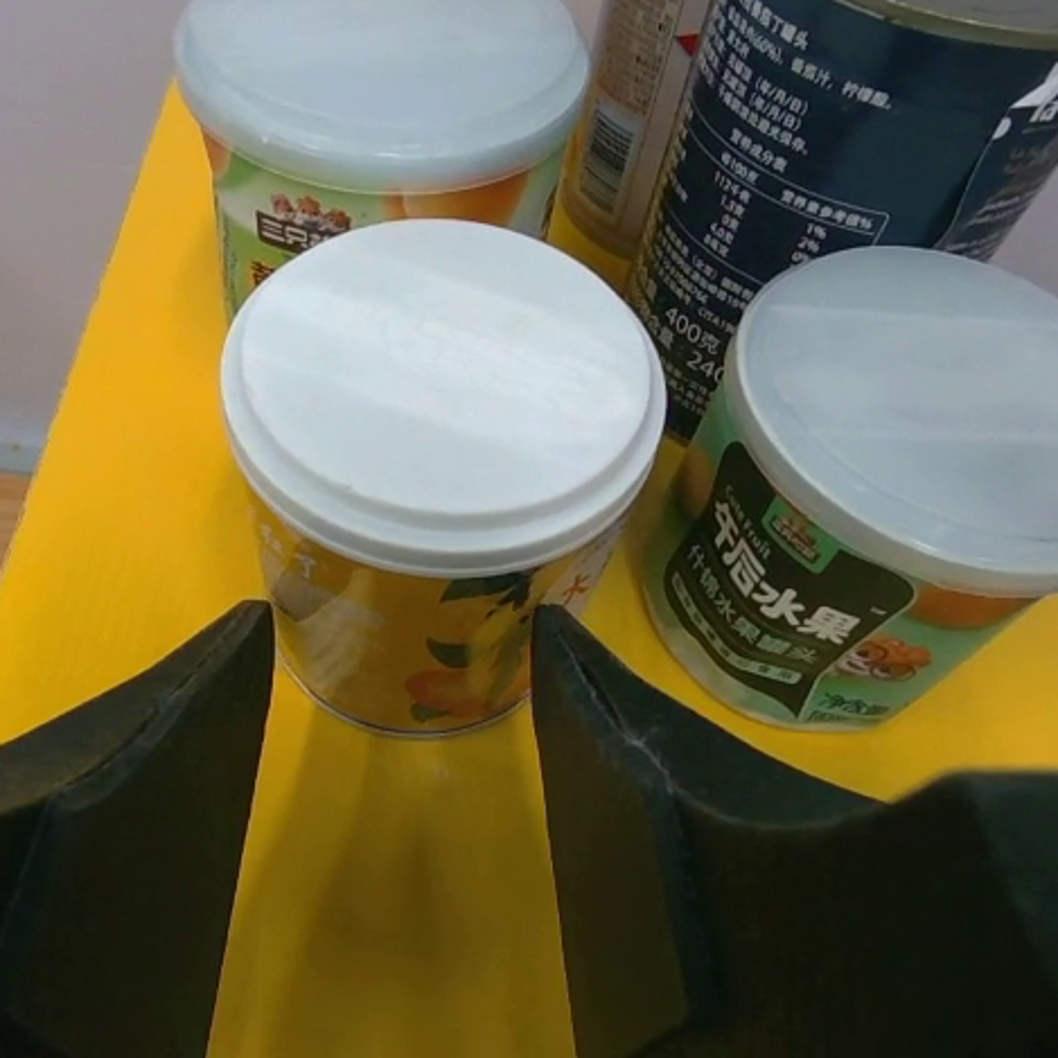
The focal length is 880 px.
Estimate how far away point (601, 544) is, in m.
0.129
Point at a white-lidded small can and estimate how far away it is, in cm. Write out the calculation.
Location: (447, 393)
Endpoints: (254, 516), (662, 419)
Span in pixels = √((662 - 254)² + (516 - 419)²) = 419 px
Real span ≈ 6.0 cm
Distance from the camera = focal length × real span / span in pixels = 880 × 6.0 / 419 = 12.6 cm
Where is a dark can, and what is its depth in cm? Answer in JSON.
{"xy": [862, 109], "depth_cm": 14.2}
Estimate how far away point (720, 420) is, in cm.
14.7
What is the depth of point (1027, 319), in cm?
14.4
